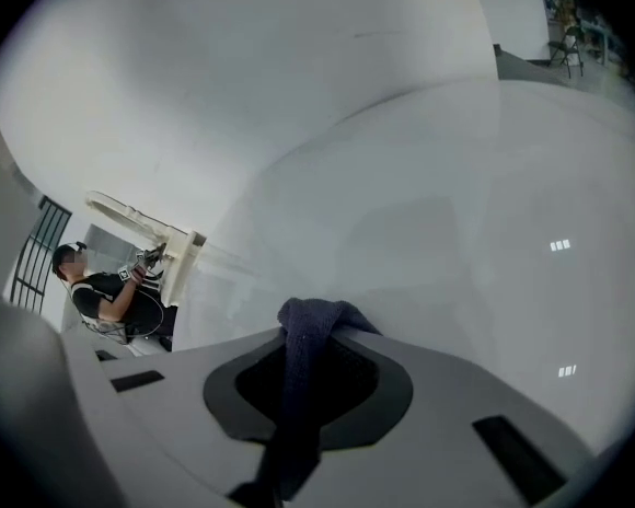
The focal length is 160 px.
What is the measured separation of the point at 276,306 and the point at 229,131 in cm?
35.6

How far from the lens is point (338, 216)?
17.5cm

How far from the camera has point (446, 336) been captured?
0.08 meters

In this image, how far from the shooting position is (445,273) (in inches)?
3.85

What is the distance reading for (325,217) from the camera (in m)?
0.19

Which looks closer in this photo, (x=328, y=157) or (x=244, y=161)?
(x=328, y=157)

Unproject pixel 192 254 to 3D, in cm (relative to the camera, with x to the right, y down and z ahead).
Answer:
(-73.8, 1.0, 83.2)

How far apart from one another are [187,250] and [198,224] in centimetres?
20.1

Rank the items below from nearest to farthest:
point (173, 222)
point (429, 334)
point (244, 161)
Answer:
point (429, 334) < point (244, 161) < point (173, 222)

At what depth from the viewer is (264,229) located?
0.877 feet

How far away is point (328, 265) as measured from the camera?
0.16 m

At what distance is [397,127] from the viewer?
16.3 centimetres

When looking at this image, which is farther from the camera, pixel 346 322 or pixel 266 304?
pixel 266 304

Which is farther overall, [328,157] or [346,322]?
[328,157]

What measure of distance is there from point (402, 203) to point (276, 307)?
172 mm

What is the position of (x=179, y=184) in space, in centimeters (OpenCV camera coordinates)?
(-48.0, -23.6, 44.0)

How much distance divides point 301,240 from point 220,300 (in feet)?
0.70

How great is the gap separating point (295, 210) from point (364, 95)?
0.704 feet

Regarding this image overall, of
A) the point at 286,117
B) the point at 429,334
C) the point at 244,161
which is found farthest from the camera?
the point at 244,161

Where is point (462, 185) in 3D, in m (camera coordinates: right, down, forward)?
(0.119, -0.054, 0.103)

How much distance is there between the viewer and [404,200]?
0.13 meters

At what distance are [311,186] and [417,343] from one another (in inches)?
8.60

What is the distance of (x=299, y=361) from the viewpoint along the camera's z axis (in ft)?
0.27
